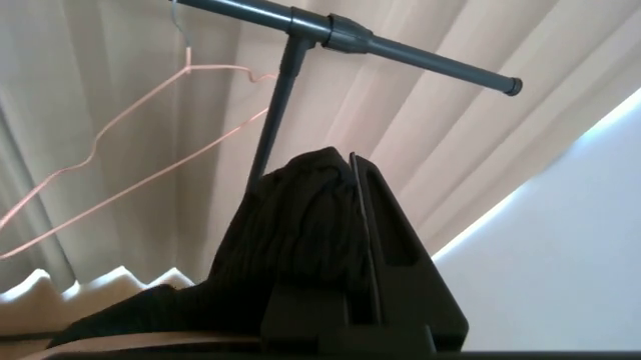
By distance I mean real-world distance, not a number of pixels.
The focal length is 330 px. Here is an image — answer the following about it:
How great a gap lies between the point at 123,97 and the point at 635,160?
4.161ft

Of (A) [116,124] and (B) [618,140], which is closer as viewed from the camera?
(A) [116,124]

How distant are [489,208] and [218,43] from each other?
109.9 cm

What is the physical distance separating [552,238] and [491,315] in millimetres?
379

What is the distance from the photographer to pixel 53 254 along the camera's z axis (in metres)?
1.015

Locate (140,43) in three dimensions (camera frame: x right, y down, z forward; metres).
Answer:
(-0.305, -0.234, 0.546)

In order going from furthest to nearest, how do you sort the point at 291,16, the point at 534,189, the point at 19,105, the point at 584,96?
the point at 534,189 > the point at 584,96 > the point at 19,105 > the point at 291,16

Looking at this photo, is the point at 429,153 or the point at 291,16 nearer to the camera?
the point at 291,16

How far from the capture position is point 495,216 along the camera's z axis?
46.58 inches

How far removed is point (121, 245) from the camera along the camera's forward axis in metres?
1.057

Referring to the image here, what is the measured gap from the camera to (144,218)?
37.94 inches

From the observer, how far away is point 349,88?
27.81 inches

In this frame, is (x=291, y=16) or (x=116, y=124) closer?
(x=291, y=16)

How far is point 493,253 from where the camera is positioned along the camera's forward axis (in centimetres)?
118.8

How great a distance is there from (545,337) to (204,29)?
1316 mm

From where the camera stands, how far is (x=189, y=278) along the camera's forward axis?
128.5 cm

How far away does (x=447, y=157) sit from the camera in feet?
3.127

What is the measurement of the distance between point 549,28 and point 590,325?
34.12 inches

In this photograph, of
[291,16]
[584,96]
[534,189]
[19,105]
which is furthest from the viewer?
[534,189]

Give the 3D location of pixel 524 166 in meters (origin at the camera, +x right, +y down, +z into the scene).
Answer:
(0.686, -0.044, 1.063)

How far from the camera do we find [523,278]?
3.616ft

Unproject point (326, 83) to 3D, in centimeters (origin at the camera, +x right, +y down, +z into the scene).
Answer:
(1.6, -20.8, 69.2)

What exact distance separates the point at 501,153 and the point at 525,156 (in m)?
0.102
